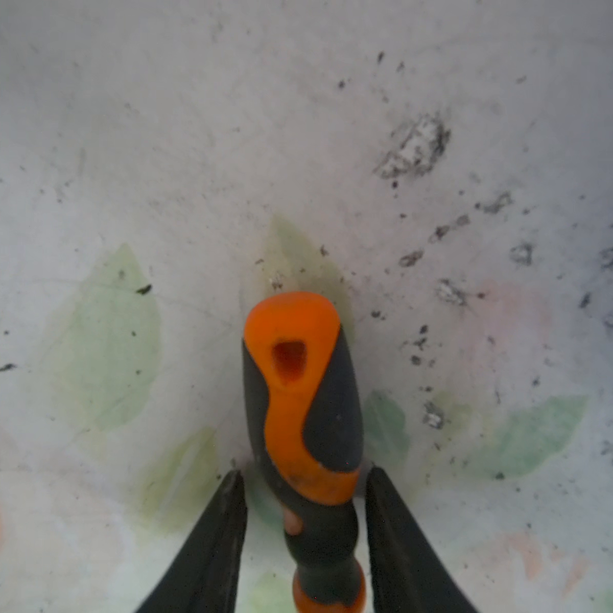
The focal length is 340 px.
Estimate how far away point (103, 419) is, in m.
0.092
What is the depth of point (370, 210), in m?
0.083
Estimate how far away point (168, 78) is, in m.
0.077
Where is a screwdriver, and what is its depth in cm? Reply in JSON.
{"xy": [301, 384], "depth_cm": 6.9}
